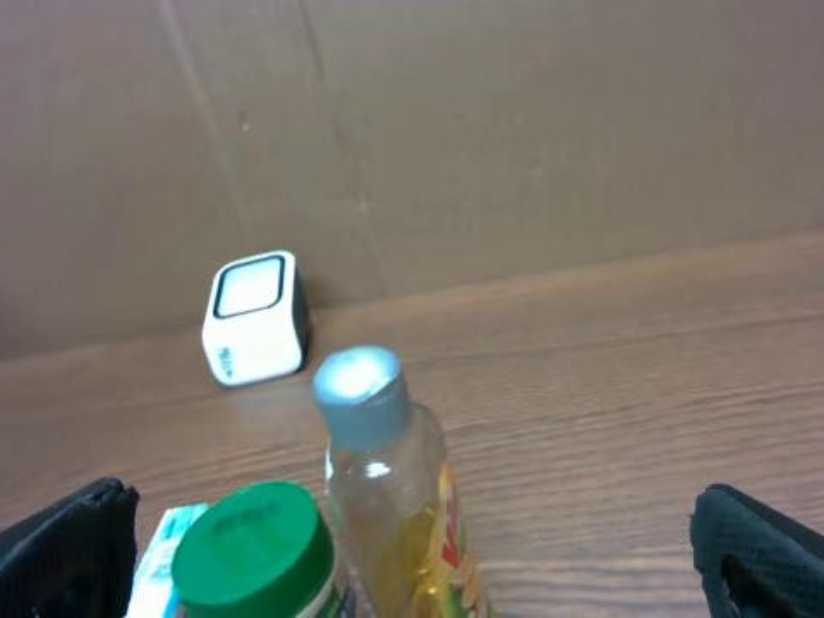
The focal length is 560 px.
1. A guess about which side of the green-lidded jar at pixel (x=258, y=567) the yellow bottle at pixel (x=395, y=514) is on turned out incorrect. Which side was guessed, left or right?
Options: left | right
left
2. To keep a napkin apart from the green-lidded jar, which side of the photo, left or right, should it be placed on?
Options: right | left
right
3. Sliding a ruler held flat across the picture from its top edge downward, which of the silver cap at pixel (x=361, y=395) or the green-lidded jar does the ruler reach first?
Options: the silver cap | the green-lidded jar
the silver cap
